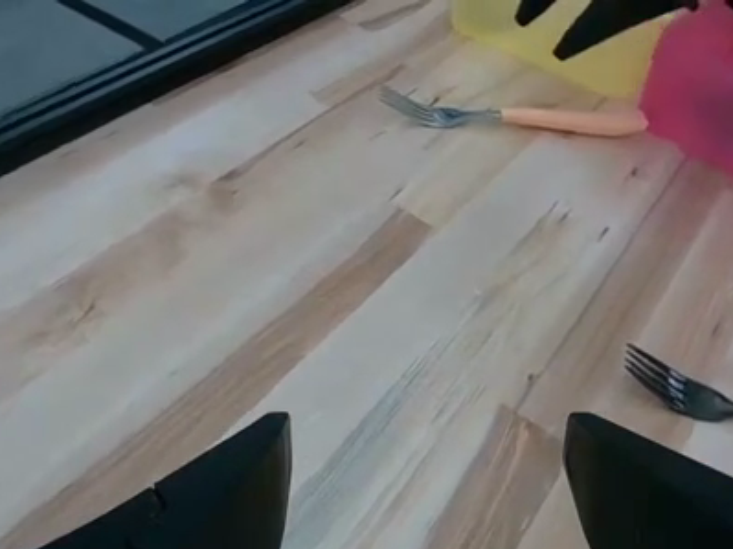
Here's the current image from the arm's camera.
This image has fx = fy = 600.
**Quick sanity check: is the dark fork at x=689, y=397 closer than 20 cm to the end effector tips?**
No.

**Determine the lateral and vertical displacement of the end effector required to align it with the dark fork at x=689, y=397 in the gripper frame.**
Right: 15.1 cm and down: 7.8 cm.

